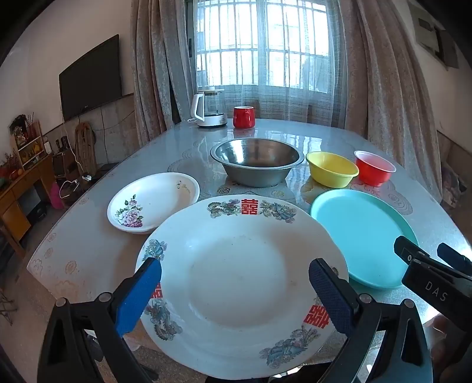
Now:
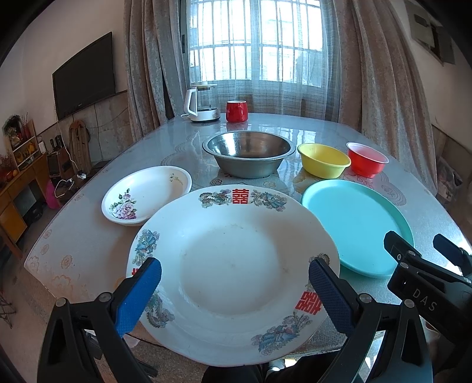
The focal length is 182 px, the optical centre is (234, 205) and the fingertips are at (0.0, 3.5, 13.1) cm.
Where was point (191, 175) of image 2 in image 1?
[199, 183]
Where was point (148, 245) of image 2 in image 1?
[156, 256]
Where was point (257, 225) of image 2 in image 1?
[266, 237]
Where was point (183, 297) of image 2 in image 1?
[191, 310]
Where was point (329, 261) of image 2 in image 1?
[337, 274]
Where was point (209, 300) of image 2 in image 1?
[217, 312]
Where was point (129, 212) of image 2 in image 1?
[135, 219]
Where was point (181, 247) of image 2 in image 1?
[188, 259]
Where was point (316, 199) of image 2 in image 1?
[324, 209]
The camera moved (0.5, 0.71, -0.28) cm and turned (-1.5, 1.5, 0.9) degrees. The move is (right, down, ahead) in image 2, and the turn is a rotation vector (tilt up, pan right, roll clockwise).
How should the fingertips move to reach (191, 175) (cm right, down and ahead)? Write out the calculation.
In image 1: (199, 183)
Lens distortion: small
With the camera's turn undone = (199, 183) rotated by (1.5, -1.5, -0.9) degrees = (194, 179)
Parallax in y = 179 - 175 = 4 px, too small to triangulate
Depth by eye ≈ 34.3 cm
Right of the camera ≈ -8.4 cm
Down from the camera ≈ -5.9 cm
From the fingertips = (right, down, depth) - fingertips = (-8.4, -5.9, 34.3) - (0.0, 3.5, 13.1) = (-8.4, -9.4, 21.2) cm
Between the fingers? no
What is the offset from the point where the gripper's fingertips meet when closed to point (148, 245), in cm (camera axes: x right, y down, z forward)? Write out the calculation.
In image 1: (156, 256)
Lens distortion: too large to triangulate
Depth by eye ≈ 16.7 cm
Right of the camera ≈ -8.8 cm
Down from the camera ≈ 4.1 cm
From the fingertips = (right, down, depth) - fingertips = (-8.8, 4.1, 16.7) - (0.0, 3.5, 13.1) = (-8.8, 0.6, 3.6) cm
Between the fingers? no
